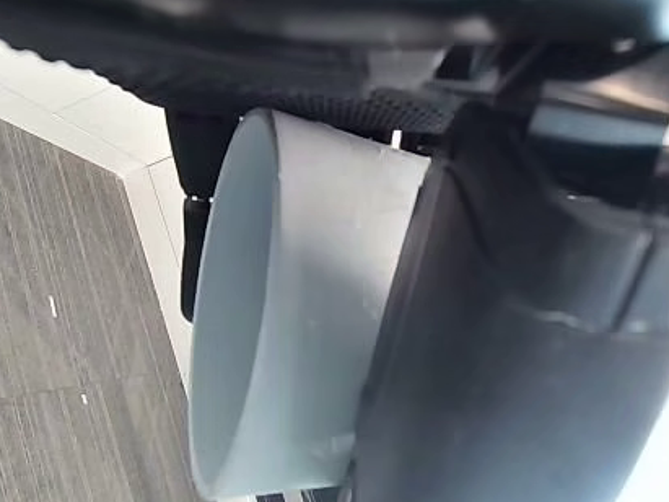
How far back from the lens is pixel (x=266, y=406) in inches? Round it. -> Approximately 3 inches
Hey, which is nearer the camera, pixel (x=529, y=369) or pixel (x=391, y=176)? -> Pixel (x=529, y=369)
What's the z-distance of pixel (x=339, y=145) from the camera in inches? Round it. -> Approximately 4 inches
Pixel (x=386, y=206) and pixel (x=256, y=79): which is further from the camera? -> Pixel (x=386, y=206)
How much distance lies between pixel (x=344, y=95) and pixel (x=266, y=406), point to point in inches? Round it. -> Approximately 2 inches
